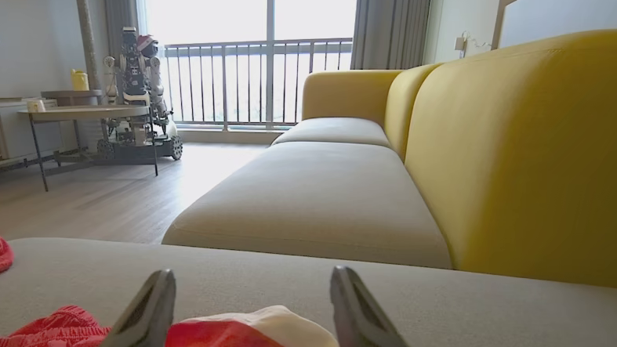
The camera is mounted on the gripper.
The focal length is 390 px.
Less than 0.83 m between the lens and point (23, 216)? True or false?
False
depth of point (96, 227)
Use a full sentence.
Along the camera's viewing axis, point (96, 227) is 1.63 m out.
Between point (232, 128) and point (397, 94), what's closest to the camera? Use a full sentence.
Between point (397, 94) and point (232, 128), the nearer to the camera turns out to be point (397, 94).
How far does the camera sit from point (324, 108)? Use a full sentence.
Along the camera's viewing axis, point (324, 108) is 3.09 m out.
Would you say point (583, 1) or point (202, 128) is farther from the camera? Use a full sentence.
Checking point (583, 1) against point (202, 128), the farther from the camera turns out to be point (202, 128).
What's the as-the-crow-flies distance from point (202, 128) to point (232, 128)? Use a full sentence.
The distance from point (202, 128) to point (232, 128) is 0.33 m.
